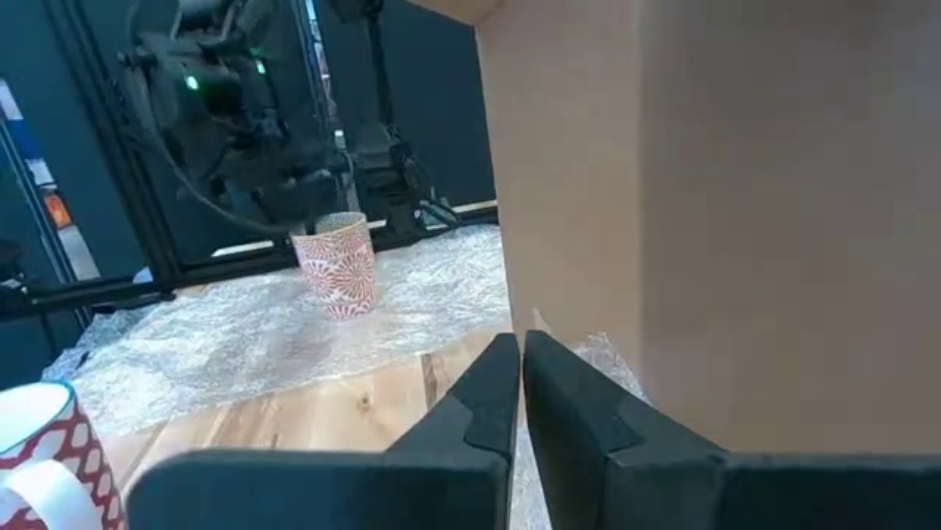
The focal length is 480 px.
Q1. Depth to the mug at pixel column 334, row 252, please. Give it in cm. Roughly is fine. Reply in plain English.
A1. The depth of the mug at pixel column 334, row 252 is 51 centimetres.

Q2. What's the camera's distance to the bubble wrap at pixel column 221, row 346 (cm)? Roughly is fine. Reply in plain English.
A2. The range from the camera to the bubble wrap at pixel column 221, row 346 is 51 centimetres.

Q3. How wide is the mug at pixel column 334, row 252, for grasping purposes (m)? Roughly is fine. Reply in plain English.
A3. For the mug at pixel column 334, row 252, the width is 0.08 metres.

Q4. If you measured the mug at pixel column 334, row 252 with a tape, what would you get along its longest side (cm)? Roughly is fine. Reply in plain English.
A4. The longest visible dimension of the mug at pixel column 334, row 252 is 12 centimetres.

